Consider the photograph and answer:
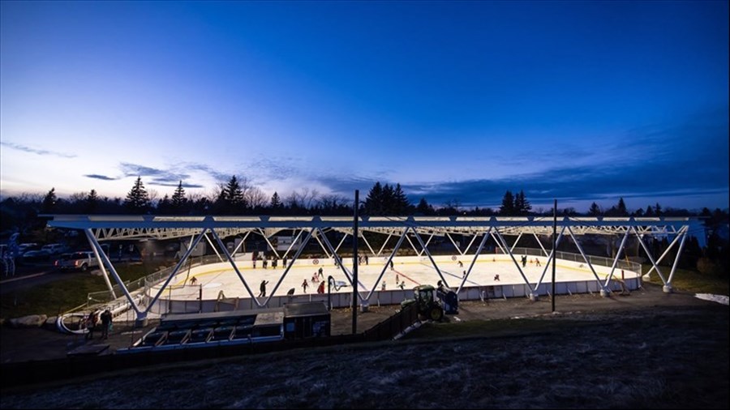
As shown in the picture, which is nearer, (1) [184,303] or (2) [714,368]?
(2) [714,368]

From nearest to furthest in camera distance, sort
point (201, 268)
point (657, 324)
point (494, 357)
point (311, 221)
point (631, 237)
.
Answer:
point (494, 357) → point (657, 324) → point (311, 221) → point (201, 268) → point (631, 237)

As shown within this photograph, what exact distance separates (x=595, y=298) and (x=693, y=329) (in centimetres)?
1528

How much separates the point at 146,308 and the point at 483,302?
870 inches

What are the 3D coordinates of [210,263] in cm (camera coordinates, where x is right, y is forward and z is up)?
(-1671, 3628, -636)

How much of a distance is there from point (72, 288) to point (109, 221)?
13.2m

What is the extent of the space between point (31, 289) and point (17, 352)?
12515 mm

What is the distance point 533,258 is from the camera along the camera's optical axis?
151ft

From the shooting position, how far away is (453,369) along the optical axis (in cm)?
1011

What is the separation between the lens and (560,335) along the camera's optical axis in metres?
13.6

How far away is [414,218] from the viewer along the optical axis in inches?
1196

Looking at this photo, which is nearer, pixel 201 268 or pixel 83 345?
pixel 83 345

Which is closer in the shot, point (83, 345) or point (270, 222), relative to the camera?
point (83, 345)

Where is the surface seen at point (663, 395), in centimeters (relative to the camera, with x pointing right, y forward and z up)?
(598, 673, -383)

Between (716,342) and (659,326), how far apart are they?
9.59m

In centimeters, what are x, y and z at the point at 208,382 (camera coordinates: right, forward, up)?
(-463, 995, -528)

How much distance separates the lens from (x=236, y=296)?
2414cm

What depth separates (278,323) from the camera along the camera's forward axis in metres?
14.9

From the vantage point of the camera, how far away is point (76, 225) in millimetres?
17484

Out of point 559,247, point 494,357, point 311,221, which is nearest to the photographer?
point 494,357

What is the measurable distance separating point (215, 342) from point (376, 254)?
110ft

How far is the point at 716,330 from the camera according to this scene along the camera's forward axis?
21.6 ft

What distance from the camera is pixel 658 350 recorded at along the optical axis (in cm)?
1026
